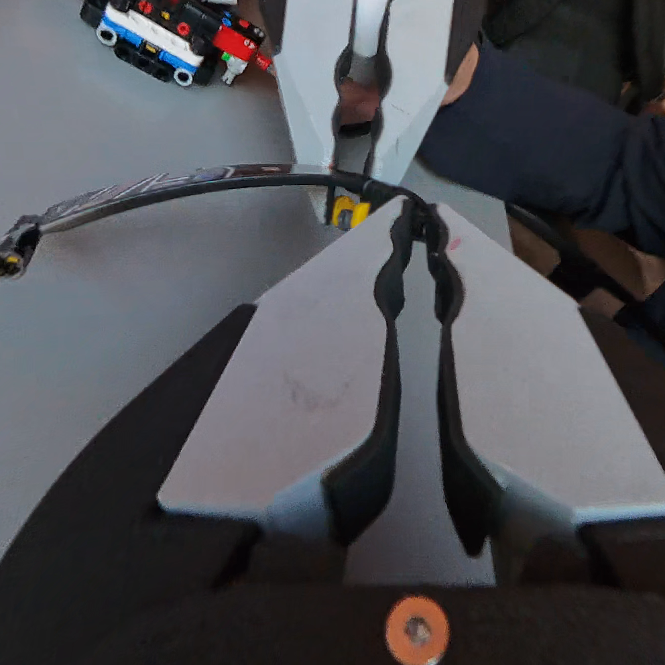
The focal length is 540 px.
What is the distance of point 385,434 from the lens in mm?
77

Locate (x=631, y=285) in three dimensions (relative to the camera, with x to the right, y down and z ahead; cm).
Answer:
(32.2, -5.0, 53.1)

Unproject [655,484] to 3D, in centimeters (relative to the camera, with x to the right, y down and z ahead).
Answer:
(4.0, 1.9, 6.4)

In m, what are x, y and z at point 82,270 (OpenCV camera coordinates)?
(-0.076, -0.022, 0.186)

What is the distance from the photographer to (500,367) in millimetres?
82

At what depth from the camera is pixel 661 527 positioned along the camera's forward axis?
6.1 centimetres

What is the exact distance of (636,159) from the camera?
386mm

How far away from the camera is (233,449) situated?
7.7cm

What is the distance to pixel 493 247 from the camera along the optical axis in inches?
4.15

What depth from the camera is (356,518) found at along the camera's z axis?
3.15 inches

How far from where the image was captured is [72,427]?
165 millimetres

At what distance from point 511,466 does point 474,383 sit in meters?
0.01

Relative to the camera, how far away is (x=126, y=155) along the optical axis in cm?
21.6

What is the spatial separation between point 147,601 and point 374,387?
3.6 centimetres
